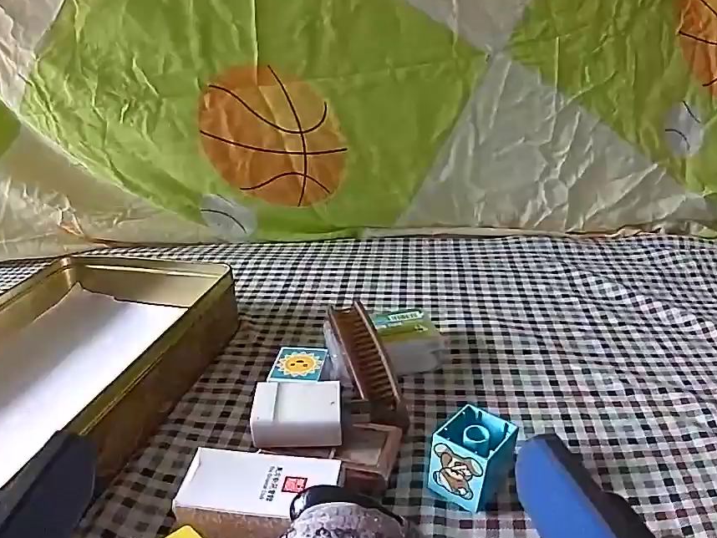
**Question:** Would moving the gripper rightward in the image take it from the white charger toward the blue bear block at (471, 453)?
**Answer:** yes

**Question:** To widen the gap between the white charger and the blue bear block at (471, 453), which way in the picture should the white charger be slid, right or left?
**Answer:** left

